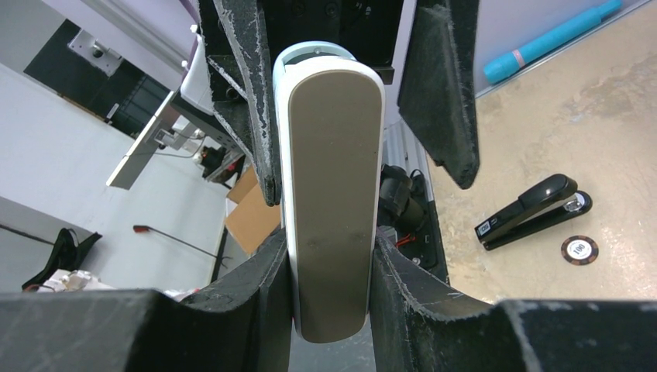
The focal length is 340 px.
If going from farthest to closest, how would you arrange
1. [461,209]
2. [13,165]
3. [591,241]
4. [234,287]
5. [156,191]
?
[156,191] → [13,165] → [461,209] → [591,241] → [234,287]

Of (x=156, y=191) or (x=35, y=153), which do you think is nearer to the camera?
(x=35, y=153)

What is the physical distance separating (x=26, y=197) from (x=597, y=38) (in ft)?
9.297

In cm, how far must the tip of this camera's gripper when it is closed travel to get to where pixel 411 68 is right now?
9.0

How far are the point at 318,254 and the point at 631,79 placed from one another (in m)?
0.617

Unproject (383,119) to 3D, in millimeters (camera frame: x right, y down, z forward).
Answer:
(13, -19, 92)

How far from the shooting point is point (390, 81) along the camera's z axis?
0.619ft

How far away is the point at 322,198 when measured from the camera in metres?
0.100

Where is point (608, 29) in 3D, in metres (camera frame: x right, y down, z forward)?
(0.461, -0.271, 0.560)

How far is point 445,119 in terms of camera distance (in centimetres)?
12.8

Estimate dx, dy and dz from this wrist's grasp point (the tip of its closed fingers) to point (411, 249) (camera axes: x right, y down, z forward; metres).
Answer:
(0.142, 0.080, 0.463)

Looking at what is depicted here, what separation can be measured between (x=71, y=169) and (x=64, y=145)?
0.188 metres

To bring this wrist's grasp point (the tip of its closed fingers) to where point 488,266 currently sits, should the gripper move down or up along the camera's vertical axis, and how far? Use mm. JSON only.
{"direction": "down", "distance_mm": 88}

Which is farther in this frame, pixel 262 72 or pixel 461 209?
pixel 461 209

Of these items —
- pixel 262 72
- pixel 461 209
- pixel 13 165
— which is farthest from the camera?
pixel 13 165

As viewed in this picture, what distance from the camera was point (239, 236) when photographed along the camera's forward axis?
3.043ft

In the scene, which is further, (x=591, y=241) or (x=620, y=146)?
(x=620, y=146)

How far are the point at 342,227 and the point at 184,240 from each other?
287.7 centimetres

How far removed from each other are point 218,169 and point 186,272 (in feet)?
4.334

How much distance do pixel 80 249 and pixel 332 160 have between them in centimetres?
264.4

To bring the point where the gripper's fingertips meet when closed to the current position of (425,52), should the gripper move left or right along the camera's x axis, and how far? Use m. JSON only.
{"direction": "right", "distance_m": 0.040}

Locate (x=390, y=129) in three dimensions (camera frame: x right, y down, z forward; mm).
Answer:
(136, -152, 830)

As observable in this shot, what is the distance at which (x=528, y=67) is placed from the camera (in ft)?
2.162

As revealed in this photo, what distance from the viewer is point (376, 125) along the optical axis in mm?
92

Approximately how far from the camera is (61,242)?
2.077 meters

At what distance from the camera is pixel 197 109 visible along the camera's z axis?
48.4 centimetres

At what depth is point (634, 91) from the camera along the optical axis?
481 mm
